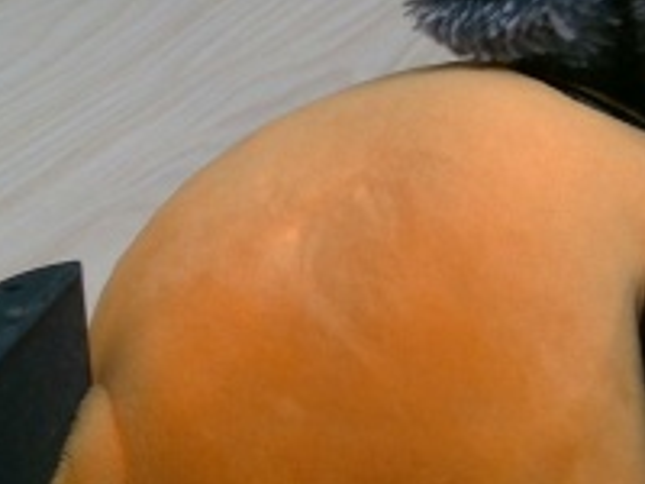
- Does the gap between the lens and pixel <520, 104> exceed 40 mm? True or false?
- True.
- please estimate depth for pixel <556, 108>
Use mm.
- 98 mm.
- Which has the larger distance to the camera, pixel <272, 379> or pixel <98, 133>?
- Pixel <98, 133>.
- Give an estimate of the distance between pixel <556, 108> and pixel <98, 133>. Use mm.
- 198 mm.
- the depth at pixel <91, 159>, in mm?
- 247 mm.
